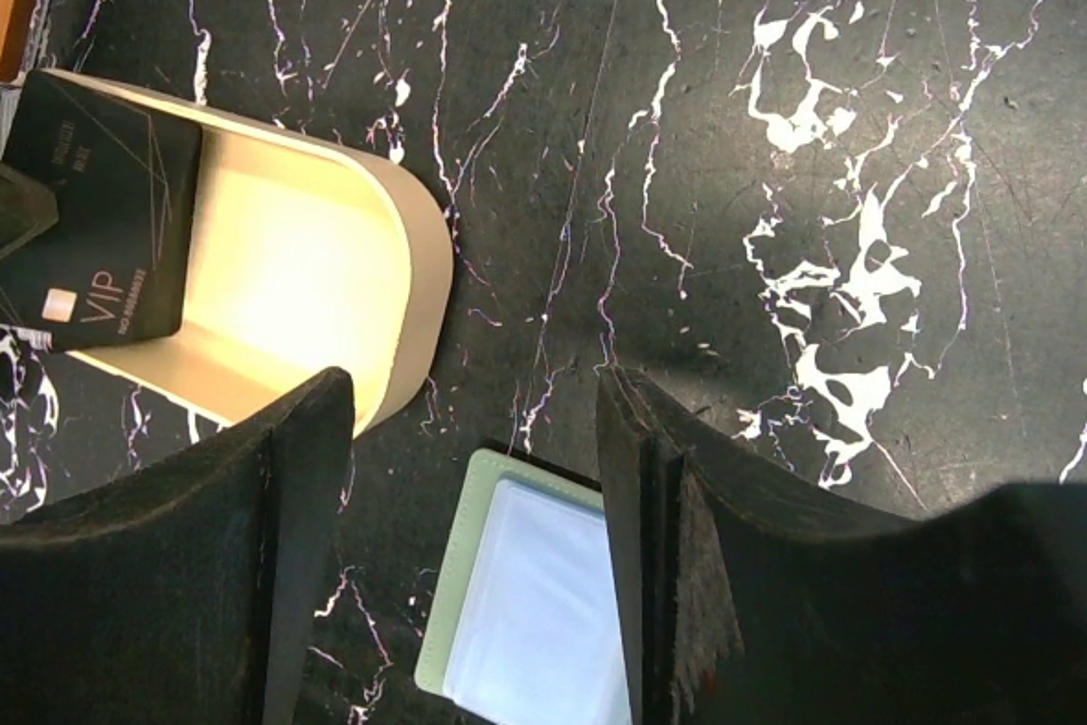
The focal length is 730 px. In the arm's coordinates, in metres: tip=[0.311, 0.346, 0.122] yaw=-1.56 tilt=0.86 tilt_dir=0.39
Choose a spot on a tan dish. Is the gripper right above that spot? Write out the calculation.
Tan dish: pixel (320, 260)
Where the gripper would land: (599, 323)
Gap right in the picture ≈ -0.106 m
Gap up in the picture ≈ 0.019 m
Picture right, in the arm's axes = (cos(yaw), sin(yaw)) = (cos(-1.56), sin(-1.56)) = (0.011, -1.000)
Picture up, in the arm's axes = (-sin(yaw), cos(yaw)) = (1.000, 0.011)
Move = gap right × picture right + gap up × picture up = -0.106 × (0.011, -1.000) + 0.019 × (1.000, 0.011) = (0.018, 0.106) m
New position = tip + move = (0.311, 0.346) + (0.018, 0.106) = (0.329, 0.452) m
Distance to move = √(0.018² + 0.106²) = 0.108 m
Lined up (within 0.02 m)? 0.108 ≥ 0.02, so no
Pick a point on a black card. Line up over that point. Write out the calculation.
Black card: pixel (100, 278)
Where the gripper would land: (599, 323)
Gap right in the picture ≈ -0.174 m
Gap up in the picture ≈ 0.013 m
Picture right, in the arm's axes = (cos(yaw), sin(yaw)) = (cos(-1.56), sin(-1.56)) = (0.011, -1.000)
Picture up, in the arm's axes = (-sin(yaw), cos(yaw)) = (1.000, 0.011)
Move = gap right × picture right + gap up × picture up = -0.174 × (0.011, -1.000) + 0.013 × (1.000, 0.011) = (0.011, 0.174) m
New position = tip + move = (0.311, 0.346) + (0.011, 0.174) = (0.322, 0.520) m
Distance to move = √(0.011² + 0.174²) = 0.174 m
Lined up before the move (within 0.02 m)? 0.174 ≥ 0.02, so no
